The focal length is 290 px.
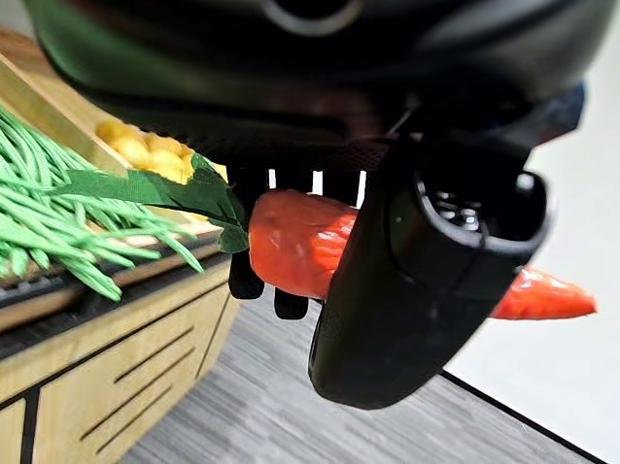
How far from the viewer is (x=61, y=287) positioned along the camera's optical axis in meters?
0.25

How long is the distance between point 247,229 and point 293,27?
0.09 metres

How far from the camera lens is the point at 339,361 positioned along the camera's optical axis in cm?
7.2

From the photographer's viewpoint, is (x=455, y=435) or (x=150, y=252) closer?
(x=150, y=252)

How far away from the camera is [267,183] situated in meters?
0.12

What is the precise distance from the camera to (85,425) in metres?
0.44

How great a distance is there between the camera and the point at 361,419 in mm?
1056

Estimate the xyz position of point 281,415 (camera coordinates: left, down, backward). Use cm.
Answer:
(9.1, 60.2, -94.9)

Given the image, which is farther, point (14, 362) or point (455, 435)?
point (455, 435)

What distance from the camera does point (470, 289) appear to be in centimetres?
5.3

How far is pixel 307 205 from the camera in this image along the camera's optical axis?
11.4cm

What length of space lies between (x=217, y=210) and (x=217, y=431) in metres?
0.94

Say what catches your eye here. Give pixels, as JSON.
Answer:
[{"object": "carrot", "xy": [292, 243]}]

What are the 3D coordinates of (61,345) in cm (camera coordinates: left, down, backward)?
(26.1, 12.0, -32.1)

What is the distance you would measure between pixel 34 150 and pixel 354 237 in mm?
435

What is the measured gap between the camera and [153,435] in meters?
0.76

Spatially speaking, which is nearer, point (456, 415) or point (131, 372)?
point (131, 372)

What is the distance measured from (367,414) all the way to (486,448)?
55.7cm
